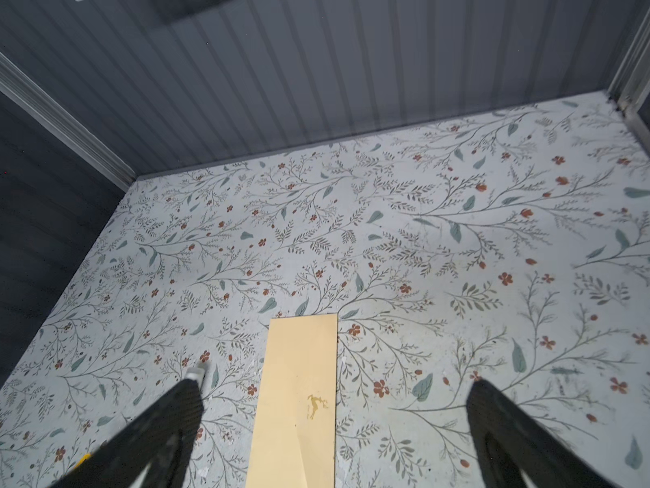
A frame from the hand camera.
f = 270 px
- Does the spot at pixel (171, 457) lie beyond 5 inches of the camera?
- no
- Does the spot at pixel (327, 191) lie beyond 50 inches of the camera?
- no
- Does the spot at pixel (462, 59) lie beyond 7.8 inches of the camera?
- yes
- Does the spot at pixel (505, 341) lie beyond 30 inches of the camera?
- no
